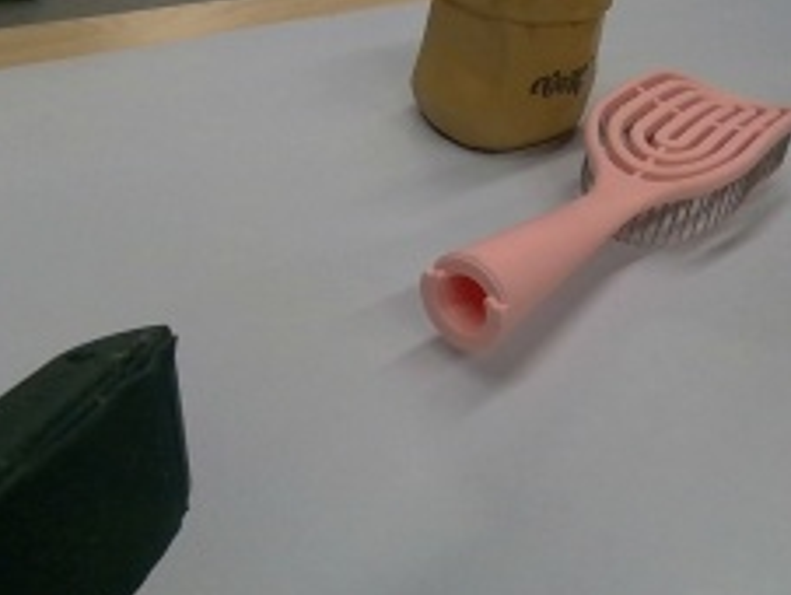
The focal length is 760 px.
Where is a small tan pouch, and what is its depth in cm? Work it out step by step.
Location: (512, 40)
Edge pixels: (428, 21), (592, 59)
Apparent size = sqrt((592 - 428)^2 + (59 - 21)^2) = 168 px
Real size: about 7.3 cm
Depth = focal length * real size / apparent size = 760 * 7.3 / 168 = 33.0 cm
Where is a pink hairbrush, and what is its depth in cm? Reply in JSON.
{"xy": [687, 141], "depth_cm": 30.5}
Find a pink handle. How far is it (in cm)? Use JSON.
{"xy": [491, 278], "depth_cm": 21.5}
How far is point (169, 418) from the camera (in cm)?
8.2
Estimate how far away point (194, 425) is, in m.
0.204
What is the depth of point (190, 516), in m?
0.182
